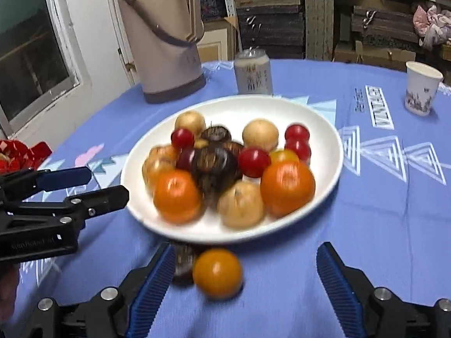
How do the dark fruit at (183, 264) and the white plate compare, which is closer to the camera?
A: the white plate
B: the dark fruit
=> B: the dark fruit
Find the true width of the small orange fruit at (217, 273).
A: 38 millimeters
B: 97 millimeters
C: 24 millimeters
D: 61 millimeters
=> A: 38 millimeters
